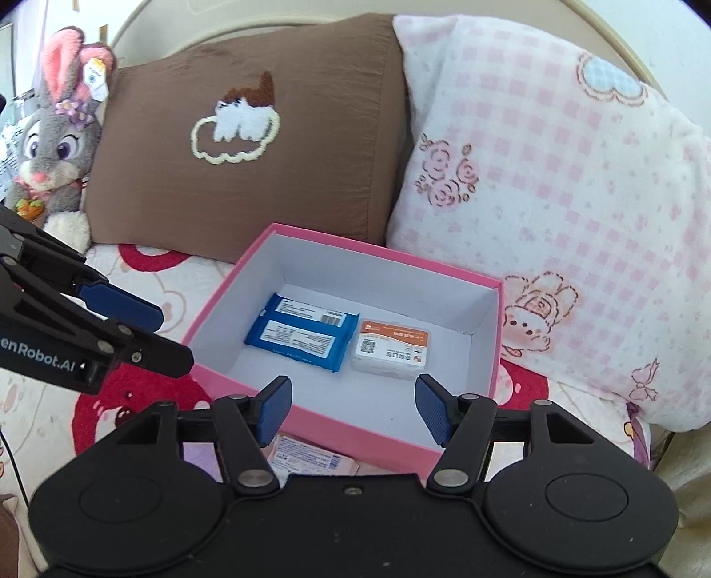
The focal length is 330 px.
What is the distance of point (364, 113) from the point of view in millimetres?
307

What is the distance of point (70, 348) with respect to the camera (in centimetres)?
7.8

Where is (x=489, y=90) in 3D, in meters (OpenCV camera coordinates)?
(0.127, -0.201, 0.237)

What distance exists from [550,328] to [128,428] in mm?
405

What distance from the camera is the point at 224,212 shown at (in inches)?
16.29

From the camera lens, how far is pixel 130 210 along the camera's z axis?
18.37 inches

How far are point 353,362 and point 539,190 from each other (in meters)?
0.271

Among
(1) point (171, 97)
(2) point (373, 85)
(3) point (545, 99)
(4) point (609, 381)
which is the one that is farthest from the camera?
(1) point (171, 97)

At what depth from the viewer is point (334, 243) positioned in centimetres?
38.3

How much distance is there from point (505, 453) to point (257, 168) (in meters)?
0.440

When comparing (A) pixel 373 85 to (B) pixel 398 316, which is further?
(B) pixel 398 316

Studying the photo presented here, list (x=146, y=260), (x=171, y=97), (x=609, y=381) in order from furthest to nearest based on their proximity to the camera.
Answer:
(x=146, y=260) → (x=171, y=97) → (x=609, y=381)

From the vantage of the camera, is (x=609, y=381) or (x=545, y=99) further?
(x=609, y=381)

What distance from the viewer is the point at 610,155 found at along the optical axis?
0.214m

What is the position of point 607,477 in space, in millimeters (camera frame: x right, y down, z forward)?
(54, 35, 47)

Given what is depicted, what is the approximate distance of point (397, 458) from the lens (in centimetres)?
26.6

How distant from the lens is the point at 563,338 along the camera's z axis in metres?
0.343

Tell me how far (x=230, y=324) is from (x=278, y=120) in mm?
240

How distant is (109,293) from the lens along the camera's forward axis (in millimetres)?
151

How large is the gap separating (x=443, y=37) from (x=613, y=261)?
0.963ft

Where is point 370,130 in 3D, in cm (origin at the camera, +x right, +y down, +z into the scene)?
(2.1, -19.0, 31.7)

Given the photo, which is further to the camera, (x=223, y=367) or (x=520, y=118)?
(x=223, y=367)

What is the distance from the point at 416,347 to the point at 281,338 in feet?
0.523
